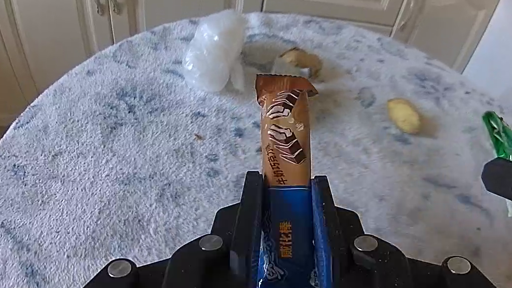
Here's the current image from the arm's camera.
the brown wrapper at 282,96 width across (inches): 0.8
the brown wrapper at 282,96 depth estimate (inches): 5.7
